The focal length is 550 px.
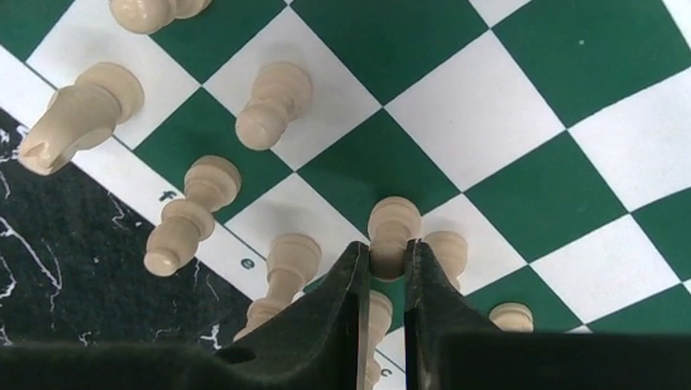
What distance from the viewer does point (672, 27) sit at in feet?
0.411

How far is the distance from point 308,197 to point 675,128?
0.111 metres

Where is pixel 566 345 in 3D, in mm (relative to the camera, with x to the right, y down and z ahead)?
(14, 9, 32)

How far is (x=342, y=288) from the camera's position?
10.8cm

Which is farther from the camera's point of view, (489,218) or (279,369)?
(489,218)

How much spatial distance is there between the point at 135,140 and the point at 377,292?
9.4 centimetres

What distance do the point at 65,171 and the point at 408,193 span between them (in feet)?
0.376

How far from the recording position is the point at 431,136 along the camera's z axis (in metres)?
0.158

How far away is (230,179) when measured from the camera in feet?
0.571

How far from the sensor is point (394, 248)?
0.147 meters

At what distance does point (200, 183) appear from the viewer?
0.169m

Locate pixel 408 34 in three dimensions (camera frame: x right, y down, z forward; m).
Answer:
(0.017, -0.042, 0.141)

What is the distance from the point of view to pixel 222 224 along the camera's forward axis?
0.634 feet

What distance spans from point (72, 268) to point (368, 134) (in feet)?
0.439

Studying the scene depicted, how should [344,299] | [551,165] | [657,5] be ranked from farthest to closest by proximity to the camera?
[551,165], [657,5], [344,299]

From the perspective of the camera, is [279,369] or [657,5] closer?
[279,369]

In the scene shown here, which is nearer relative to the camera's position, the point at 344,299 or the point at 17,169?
the point at 344,299

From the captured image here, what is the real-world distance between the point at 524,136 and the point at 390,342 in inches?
4.04

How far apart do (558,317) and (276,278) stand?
101 mm

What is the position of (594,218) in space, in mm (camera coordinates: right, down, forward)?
(78, 8, 163)

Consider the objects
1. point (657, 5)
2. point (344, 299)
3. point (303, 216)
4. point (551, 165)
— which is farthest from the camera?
point (303, 216)

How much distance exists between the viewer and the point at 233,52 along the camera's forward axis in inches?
6.09

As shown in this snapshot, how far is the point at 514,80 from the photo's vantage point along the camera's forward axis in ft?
0.467
